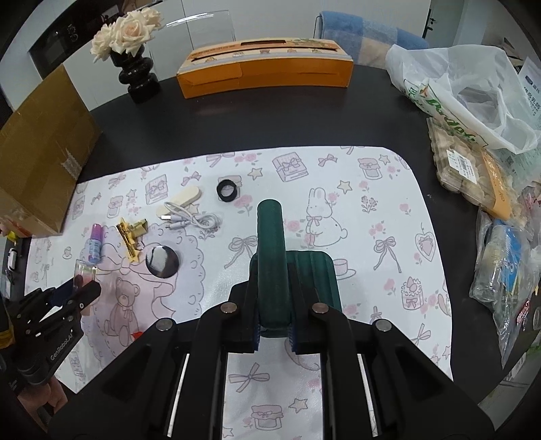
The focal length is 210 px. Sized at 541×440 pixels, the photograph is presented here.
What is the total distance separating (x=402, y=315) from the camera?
6.82 inches

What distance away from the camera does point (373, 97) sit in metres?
0.341

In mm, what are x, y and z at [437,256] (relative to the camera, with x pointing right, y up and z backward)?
(210, -55, -197)

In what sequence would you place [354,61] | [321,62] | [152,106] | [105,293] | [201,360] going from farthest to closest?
1. [354,61]
2. [152,106]
3. [321,62]
4. [105,293]
5. [201,360]

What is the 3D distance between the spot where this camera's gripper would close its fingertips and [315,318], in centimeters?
6.0

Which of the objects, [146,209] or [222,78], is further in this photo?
[222,78]

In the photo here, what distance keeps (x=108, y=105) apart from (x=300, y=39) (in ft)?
1.875

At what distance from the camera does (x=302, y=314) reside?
75mm

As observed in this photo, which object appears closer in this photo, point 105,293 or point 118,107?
point 105,293

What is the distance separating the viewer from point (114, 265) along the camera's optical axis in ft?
0.698

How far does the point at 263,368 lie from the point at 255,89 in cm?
43.9

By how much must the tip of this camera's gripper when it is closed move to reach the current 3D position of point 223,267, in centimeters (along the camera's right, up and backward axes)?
(-5.2, -2.0, -8.1)

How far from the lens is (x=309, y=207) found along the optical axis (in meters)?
0.236

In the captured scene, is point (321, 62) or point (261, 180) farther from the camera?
point (321, 62)

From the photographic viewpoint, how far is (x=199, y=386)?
3.9 centimetres

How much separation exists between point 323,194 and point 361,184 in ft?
0.182

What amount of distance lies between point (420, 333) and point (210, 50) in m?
0.603

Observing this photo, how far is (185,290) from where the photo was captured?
0.200 m

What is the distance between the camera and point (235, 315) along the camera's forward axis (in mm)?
72

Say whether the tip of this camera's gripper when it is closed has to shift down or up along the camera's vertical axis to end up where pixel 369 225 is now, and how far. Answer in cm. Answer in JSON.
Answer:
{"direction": "up", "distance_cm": 2.3}

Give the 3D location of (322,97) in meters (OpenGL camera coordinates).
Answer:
(0.094, 0.216, -0.335)

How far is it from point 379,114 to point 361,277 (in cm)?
29.6

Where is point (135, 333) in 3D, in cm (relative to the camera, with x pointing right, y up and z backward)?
(-15.9, -14.0, -17.3)

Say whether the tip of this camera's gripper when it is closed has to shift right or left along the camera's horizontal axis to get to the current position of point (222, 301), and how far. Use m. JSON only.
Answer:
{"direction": "left", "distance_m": 0.051}

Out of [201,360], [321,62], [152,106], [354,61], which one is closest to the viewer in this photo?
[201,360]

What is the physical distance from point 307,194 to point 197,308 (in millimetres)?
179

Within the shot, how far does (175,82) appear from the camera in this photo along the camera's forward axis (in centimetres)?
40.7
